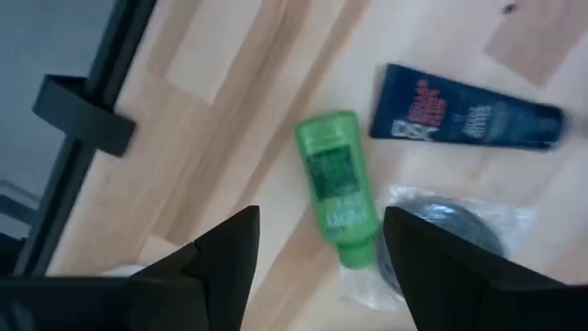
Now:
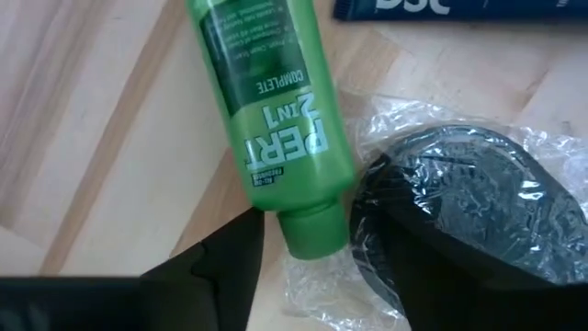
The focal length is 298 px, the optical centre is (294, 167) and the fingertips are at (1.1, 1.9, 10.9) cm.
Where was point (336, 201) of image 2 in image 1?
[368, 242]
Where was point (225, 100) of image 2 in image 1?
[317, 193]
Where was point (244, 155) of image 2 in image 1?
[325, 219]
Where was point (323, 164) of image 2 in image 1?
[363, 224]
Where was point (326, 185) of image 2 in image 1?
[364, 234]
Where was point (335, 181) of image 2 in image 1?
[368, 232]
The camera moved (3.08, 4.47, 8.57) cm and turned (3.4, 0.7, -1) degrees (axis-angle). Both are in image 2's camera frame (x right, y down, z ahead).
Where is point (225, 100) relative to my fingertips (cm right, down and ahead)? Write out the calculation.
Match in image 1: (317, 193)
Lens distortion: small
Without the rotation = (317, 193) rotated by (-3.4, -0.7, 1) degrees = (313, 211)
Disparity in y = 211 - 100 = 111 px
Pixels from centre = 211 - 167 = 44 px
Depth = (focal length * move down - pixels from centre * move ahead) / disparity = (298 * 4.47 - 44 * 8.57) / 111 = (1332.06 - 377.08) / 111 = 954.98 / 111 = 8.6 cm
Right of the camera = (x - centre x) * depth / focal length = (225 - 294) * 8.6 / 298 = -2.0 cm
Down from the camera = (y - centre y) * depth / focal length = (100 - 167) * 8.6 / 298 = -1.9 cm
Offset = (right, down, depth) - fingertips = (-2.0, -1.9, 8.6) - (1.1, 1.9, 10.9) = (-3.1, -3.8, -2.3) cm
Between the fingers? no
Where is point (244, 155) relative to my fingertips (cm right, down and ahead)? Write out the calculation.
Match in image 1: (325, 219)
Lens distortion: small
Without the rotation = (325, 219) rotated by (-3.4, -0.7, 1) degrees = (321, 238)
Disparity in y = 238 - 155 = 83 px
Pixels from centre = 238 - 167 = 71 px
Depth = (focal length * move down - pixels from centre * move ahead) / disparity = (298 * 4.47 - 71 * 8.57) / 83 = (1332.06 - 608.47) / 83 = 723.59 / 83 = 8.7 cm
Right of the camera = (x - centre x) * depth / focal length = (244 - 294) * 8.7 / 298 = -1.5 cm
Down from the camera = (y - centre y) * depth / focal length = (155 - 167) * 8.7 / 298 = -0.4 cm
Offset = (right, down, depth) - fingertips = (-1.5, -0.4, 8.7) - (1.1, 1.9, 10.9) = (-2.6, -2.3, -2.2) cm
Between the fingers? no
